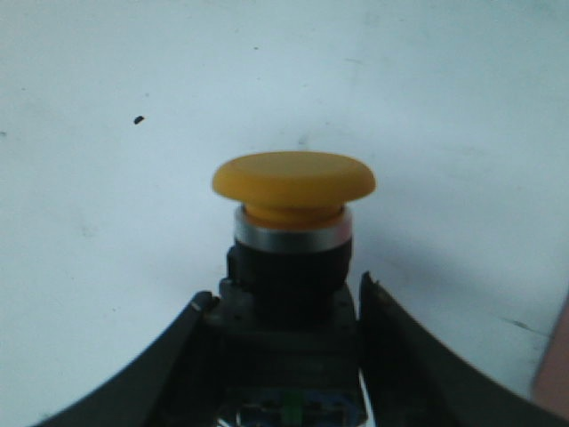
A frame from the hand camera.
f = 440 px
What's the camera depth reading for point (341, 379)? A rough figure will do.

10 centimeters

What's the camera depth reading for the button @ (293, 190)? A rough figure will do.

9 centimeters

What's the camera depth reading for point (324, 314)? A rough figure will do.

10 centimeters

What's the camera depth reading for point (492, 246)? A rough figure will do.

24 centimeters

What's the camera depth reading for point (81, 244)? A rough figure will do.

25 centimeters

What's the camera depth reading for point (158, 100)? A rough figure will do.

24 centimeters

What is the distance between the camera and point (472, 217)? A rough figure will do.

24 centimeters

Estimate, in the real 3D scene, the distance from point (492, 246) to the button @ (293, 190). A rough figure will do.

18 centimeters

